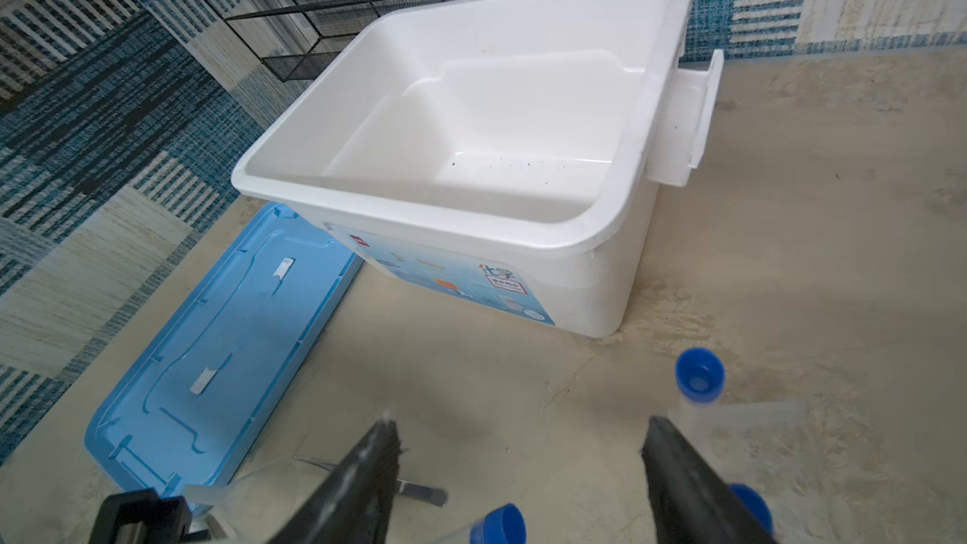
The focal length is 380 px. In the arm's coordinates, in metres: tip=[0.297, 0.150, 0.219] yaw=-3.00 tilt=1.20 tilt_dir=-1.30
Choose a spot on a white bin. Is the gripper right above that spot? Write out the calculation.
White bin: pixel (480, 146)
Where the gripper would land: (619, 526)
Offset right in the image ≈ -0.108 m
Offset up in the image ≈ 0.367 m
Image right, in the arm's axes = (cos(yaw), sin(yaw)) = (cos(-3.00), sin(-3.00)) = (-0.990, -0.141)
Image up, in the arm's axes = (-sin(yaw), cos(yaw)) = (0.141, -0.990)
Move = offset right × image right + offset up × image up = -0.108 × (-0.990, -0.141) + 0.367 × (0.141, -0.990) = (0.159, -0.348) m
Goal = tip + move = (0.297, 0.150) + (0.159, -0.348) = (0.456, -0.198) m
Length of the move = √(0.159² + (-0.348)²) = 0.383 m
Lined up (within 0.02 m)? 0.383 ≥ 0.02, so no
